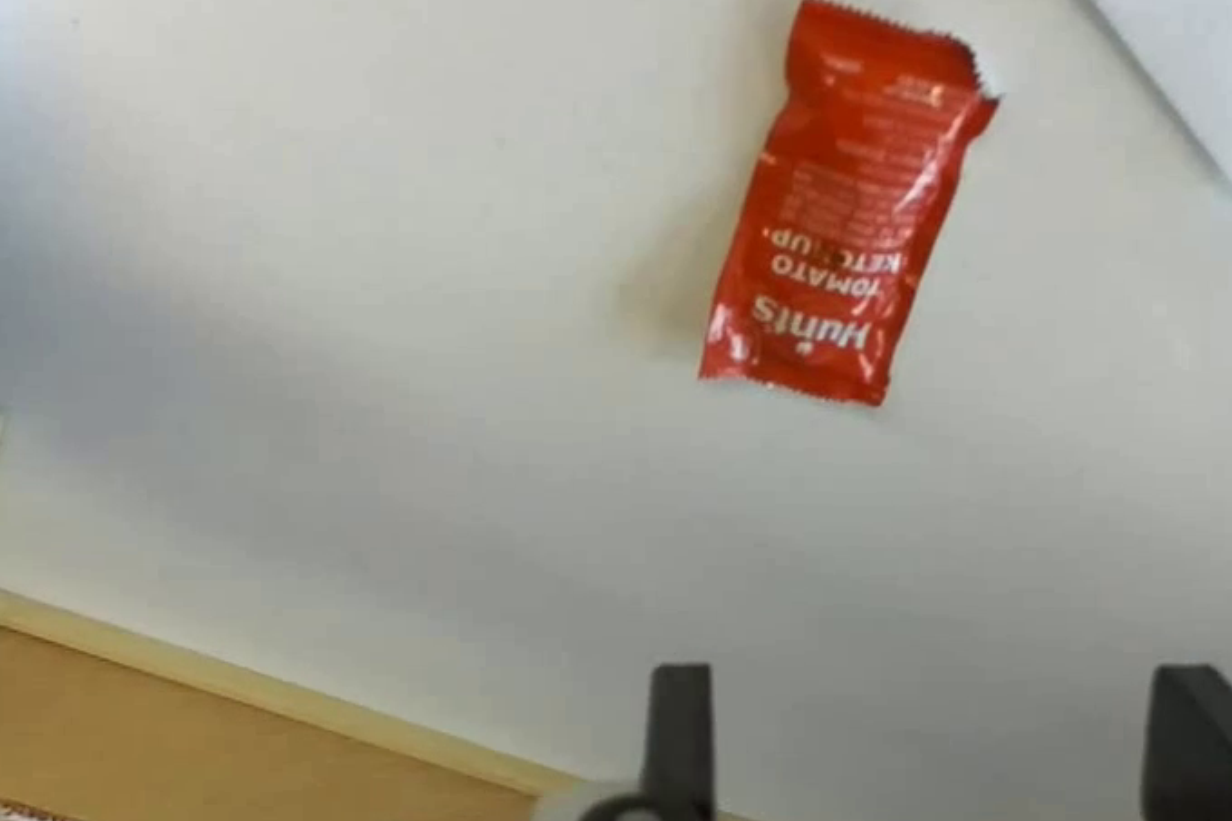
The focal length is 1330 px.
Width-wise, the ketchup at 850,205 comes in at 34 millimetres.
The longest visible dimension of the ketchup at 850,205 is 64 millimetres.
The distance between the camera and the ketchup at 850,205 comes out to 220 millimetres.
